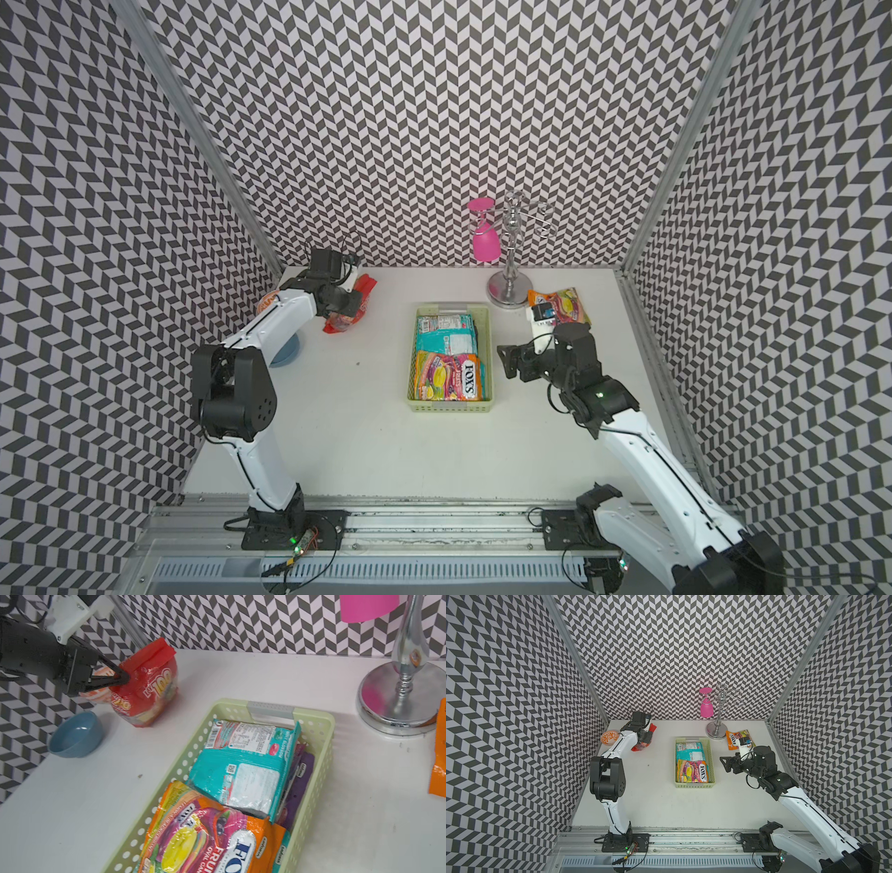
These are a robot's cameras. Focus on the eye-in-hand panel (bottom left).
(1) What's the as-the-crow-flies distance from point x=423, y=849 to the purple bag seen at x=303, y=776?
(A) 17.3 cm
(B) 37.0 cm
Solution: (A) 17.3 cm
(2) Please compute the straight-line distance between point x=129, y=671 and point x=423, y=768.
(A) 16.6 cm
(B) 95.0 cm
(C) 29.7 cm
(D) 53.1 cm
Solution: (D) 53.1 cm
(3) Estimate depth: point x=321, y=745.
(A) 15.8 cm
(B) 33.3 cm
(C) 22.9 cm
(D) 10.9 cm
Solution: (B) 33.3 cm
